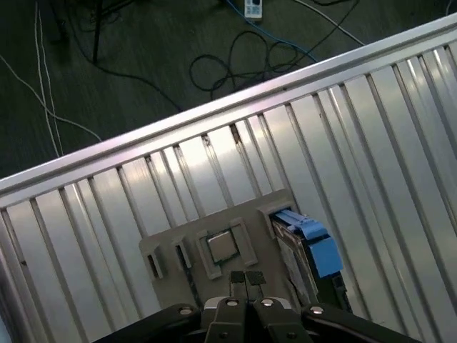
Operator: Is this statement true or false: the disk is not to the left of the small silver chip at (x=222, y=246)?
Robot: True.
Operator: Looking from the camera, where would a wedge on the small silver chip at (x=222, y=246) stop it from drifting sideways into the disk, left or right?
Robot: Right.
